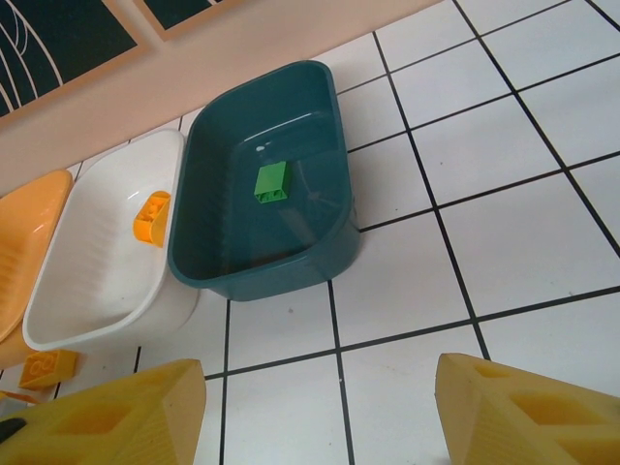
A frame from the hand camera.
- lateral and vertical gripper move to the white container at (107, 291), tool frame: 0.23 m to the left and 0.17 m down
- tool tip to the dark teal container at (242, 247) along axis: 0.26 m
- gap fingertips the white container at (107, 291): 0.41 m
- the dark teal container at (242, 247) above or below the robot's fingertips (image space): above
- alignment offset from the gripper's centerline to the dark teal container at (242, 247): 0.07 m to the left and 0.11 m down
